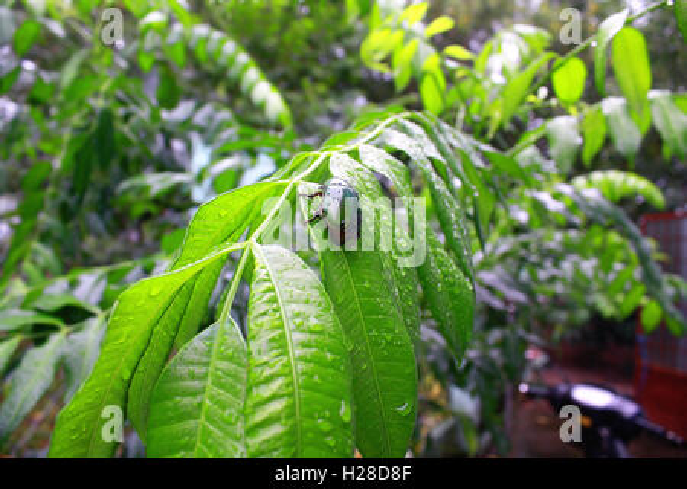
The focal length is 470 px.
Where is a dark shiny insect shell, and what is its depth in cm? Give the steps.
Pixel: (339, 211)
Endpoints: (333, 179), (345, 240)
Size in pixels = √((345 − 333)² + (240 − 179)²) = 62 px
Real size ≈ 2.0 cm
Depth = focal length × real size / size in pixels = 470 × 2.0 / 62 = 15.2 cm
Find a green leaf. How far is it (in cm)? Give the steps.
Pixel: (373, 332)
Endpoints: (345, 158), (391, 454)
Size in pixels = √((391 − 345)² + (454 − 158)²) = 300 px
Real size ≈ 9.1 cm
Depth = focal length × real size / size in pixels = 470 × 9.1 / 300 = 14.3 cm
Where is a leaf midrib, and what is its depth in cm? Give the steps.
Pixel: (289, 347)
Endpoints: (258, 246), (301, 451)
Size in pixels = √((301 − 258)² + (451 − 246)²) = 209 px
Real size ≈ 5.3 cm
Depth = focal length × real size / size in pixels = 470 × 5.3 / 209 = 11.9 cm
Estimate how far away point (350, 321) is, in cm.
14.8
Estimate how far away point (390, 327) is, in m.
0.143
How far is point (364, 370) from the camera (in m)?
0.141
